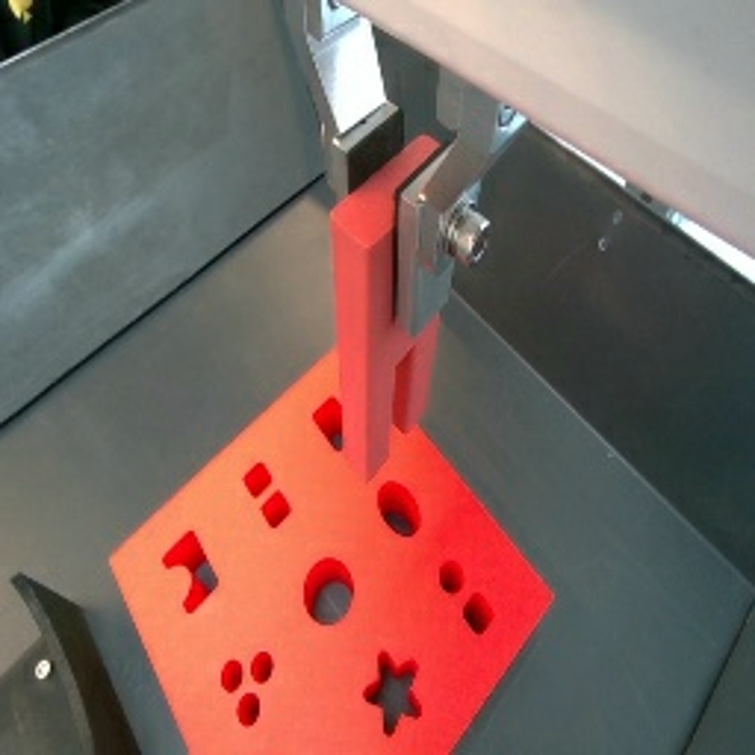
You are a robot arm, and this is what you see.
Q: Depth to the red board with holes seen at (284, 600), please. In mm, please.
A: 324 millimetres
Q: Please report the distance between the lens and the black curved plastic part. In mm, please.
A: 290 millimetres
